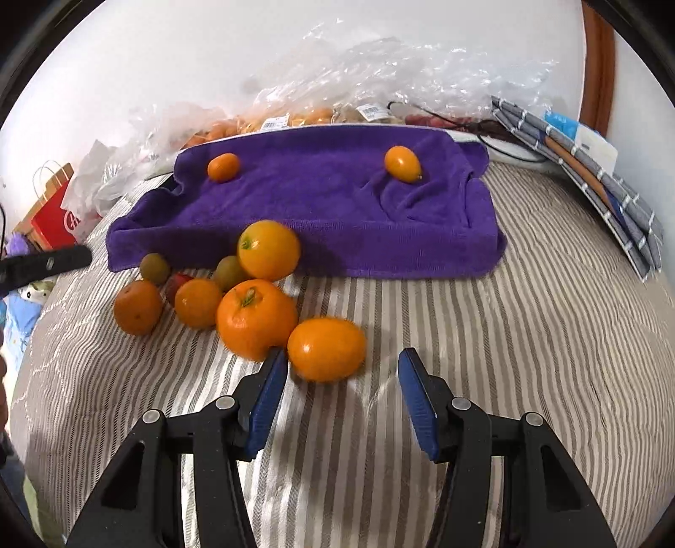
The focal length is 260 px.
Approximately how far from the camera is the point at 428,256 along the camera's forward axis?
14.5cm

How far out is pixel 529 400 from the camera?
102mm

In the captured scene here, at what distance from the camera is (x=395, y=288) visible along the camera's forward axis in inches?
6.20

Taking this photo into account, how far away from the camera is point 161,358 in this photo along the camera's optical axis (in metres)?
0.137

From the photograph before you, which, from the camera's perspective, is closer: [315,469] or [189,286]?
[315,469]

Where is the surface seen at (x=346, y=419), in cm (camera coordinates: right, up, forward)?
(0.2, -6.2, 11.1)

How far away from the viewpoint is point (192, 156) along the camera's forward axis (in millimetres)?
274

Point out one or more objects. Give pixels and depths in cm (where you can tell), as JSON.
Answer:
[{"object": "black bar", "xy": [42, 264]}, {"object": "purple towel", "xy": [317, 202], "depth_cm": 21.7}, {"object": "small orange", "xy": [224, 167], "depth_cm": 25.8}]

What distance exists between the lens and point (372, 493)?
86 mm

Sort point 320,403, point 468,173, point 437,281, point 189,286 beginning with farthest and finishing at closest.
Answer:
point 468,173 > point 437,281 > point 189,286 > point 320,403

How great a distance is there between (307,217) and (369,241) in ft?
0.264

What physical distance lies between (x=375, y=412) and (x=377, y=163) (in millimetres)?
242

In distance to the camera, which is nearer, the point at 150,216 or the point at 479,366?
the point at 479,366

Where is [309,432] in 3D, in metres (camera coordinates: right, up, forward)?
(-0.016, -0.068, 0.108)

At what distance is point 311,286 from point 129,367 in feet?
0.483

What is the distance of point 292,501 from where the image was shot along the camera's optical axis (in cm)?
8.6

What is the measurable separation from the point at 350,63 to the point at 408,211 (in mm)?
347

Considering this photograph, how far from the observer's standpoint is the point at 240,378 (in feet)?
0.418
